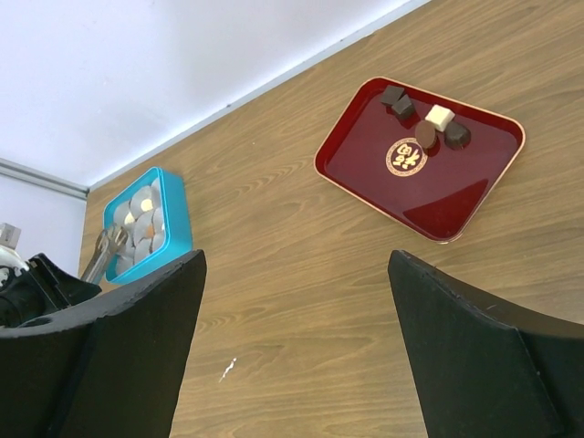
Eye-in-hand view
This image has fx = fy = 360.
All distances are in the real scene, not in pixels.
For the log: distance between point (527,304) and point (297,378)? 26.8 cm
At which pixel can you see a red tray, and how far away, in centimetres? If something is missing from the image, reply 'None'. (438,195), 39.3 cm
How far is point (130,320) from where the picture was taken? 8.9 cm
